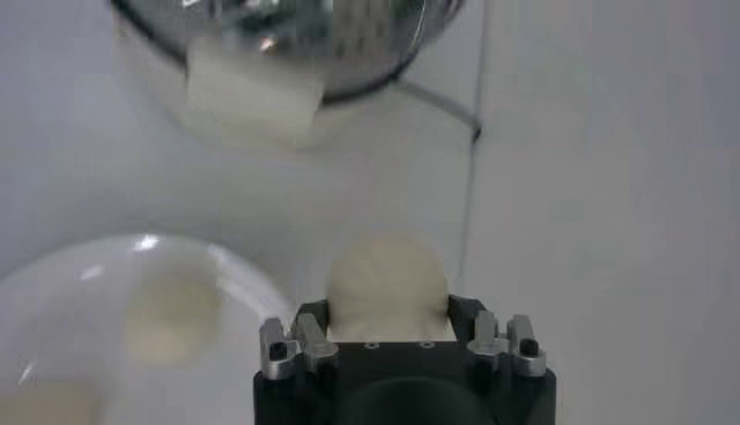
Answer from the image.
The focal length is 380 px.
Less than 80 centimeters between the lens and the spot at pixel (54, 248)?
Yep

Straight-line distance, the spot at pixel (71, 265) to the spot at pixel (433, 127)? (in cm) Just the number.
41.1

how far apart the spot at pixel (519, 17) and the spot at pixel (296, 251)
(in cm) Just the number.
44.7

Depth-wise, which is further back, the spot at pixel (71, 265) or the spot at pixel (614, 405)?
spot at pixel (614, 405)

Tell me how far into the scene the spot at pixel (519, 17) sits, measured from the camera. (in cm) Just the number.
53.3

